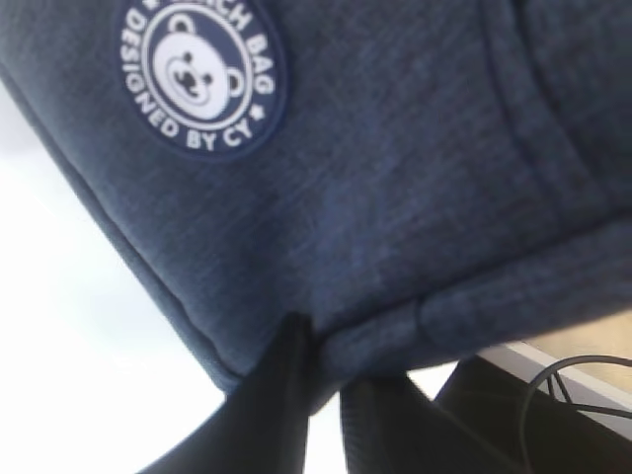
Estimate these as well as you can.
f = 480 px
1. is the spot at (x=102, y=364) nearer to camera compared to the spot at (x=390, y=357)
no
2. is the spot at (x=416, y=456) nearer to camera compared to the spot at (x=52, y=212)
yes
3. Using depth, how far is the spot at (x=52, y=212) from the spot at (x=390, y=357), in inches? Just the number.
3.9
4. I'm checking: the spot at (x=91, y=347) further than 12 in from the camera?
no
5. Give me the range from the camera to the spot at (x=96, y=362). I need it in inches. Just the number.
5.1
